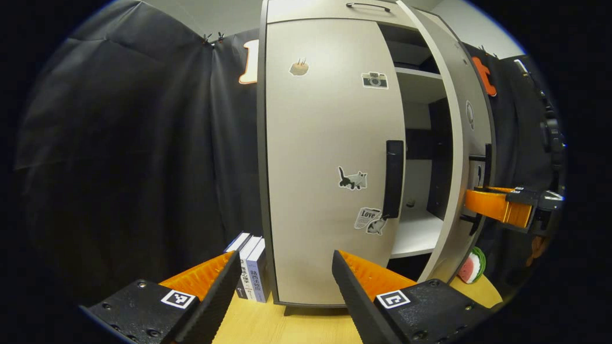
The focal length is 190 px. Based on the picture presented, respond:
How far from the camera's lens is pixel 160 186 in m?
0.482

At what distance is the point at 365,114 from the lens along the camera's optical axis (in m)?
0.306

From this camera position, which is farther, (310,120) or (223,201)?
(223,201)

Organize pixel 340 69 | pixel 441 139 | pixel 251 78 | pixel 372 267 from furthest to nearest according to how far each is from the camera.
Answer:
pixel 251 78 > pixel 441 139 > pixel 340 69 > pixel 372 267

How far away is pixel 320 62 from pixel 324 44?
0.054 m

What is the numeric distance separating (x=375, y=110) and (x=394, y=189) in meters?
0.160

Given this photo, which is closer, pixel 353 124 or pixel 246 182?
pixel 353 124

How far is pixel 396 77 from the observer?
0.286m

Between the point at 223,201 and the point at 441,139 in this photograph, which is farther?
the point at 223,201

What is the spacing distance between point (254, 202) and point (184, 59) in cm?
80.5

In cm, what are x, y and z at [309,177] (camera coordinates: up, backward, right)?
(-1.2, -33.3, 0.6)

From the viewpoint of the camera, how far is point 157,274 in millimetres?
393

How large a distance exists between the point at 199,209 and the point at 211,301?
746 millimetres

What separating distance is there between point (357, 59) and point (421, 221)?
550 mm

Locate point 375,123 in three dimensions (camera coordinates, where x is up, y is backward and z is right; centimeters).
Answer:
(9.7, -30.7, 12.6)

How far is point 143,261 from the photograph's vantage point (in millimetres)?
352

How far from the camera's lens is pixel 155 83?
402 millimetres

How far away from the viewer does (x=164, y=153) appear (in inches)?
19.64

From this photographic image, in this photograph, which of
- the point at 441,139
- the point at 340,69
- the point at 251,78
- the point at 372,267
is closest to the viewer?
the point at 372,267

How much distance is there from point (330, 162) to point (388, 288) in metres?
0.262

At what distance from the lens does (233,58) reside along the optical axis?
0.720 meters

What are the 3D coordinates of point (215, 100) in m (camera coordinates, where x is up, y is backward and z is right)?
(0.392, -0.752, -0.425)

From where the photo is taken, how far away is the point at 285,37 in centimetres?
29.2
